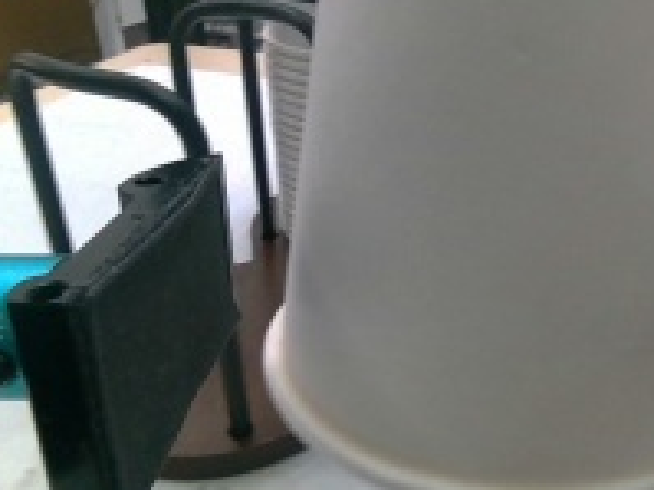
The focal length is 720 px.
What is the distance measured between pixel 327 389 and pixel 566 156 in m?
0.046

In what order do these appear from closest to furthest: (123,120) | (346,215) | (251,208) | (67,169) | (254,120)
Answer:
1. (346,215)
2. (254,120)
3. (251,208)
4. (67,169)
5. (123,120)

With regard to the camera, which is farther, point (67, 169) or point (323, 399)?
point (67, 169)

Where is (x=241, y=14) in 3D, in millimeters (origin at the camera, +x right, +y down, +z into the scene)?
(-29, -82, 255)

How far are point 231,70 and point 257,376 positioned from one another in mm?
387

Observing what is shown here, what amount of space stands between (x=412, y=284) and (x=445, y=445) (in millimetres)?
21

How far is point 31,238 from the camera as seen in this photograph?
38.3 cm

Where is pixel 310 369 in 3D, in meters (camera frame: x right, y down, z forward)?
(-0.002, 0.017, 0.102)

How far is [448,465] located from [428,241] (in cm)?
2.8

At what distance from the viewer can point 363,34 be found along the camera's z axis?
0.084 meters

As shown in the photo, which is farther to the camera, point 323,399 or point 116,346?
point 323,399

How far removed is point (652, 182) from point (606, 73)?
1.4 centimetres

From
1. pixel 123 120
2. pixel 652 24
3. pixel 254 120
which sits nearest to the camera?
pixel 652 24

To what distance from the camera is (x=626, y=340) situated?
82 mm

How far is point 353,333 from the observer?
0.094m

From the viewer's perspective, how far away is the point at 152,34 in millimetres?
1457

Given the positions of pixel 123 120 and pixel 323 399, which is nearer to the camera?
pixel 323 399

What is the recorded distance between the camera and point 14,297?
0.232 feet

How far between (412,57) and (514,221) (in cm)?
2.2

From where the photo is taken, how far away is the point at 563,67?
0.072 m

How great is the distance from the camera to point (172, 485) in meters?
0.242

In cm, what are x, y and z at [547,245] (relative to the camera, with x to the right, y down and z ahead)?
(2.5, 0.0, 7.9)

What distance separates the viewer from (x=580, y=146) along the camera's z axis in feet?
0.245
